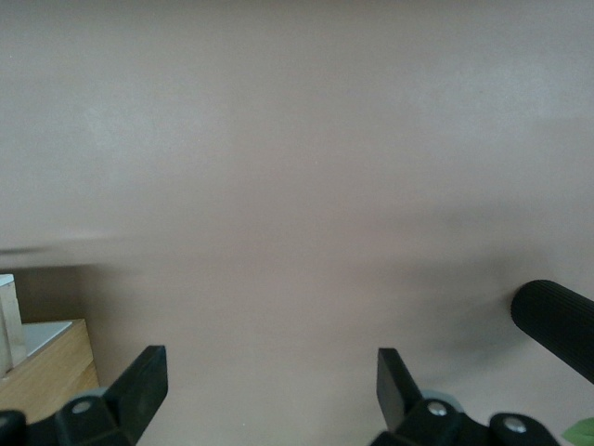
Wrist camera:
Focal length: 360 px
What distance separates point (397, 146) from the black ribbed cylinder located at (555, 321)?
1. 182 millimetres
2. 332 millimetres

2

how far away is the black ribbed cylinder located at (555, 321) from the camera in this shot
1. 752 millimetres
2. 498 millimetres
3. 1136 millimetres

2

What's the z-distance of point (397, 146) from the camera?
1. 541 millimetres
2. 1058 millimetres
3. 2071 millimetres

1

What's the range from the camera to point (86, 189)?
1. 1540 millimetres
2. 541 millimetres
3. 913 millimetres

2

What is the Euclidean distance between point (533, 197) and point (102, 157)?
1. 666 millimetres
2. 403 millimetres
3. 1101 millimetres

1

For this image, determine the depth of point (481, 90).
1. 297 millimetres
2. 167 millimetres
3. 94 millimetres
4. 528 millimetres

4

